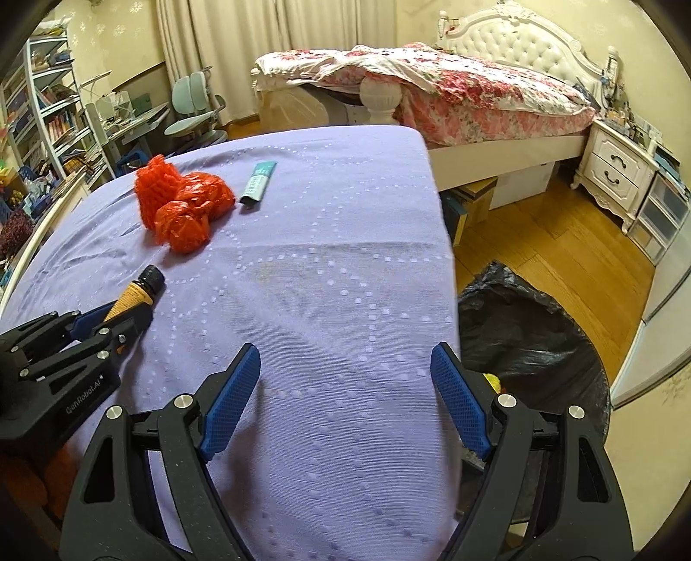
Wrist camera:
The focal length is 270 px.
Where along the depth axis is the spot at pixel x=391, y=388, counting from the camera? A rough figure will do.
0.11 metres
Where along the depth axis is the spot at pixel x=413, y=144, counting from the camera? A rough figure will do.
0.27 metres
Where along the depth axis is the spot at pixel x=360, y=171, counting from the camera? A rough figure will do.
0.23 metres
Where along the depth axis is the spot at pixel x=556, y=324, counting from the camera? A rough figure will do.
0.26 metres
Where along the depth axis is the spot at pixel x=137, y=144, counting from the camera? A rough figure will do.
1.66 metres
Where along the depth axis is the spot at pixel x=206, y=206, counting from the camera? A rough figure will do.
0.19 metres
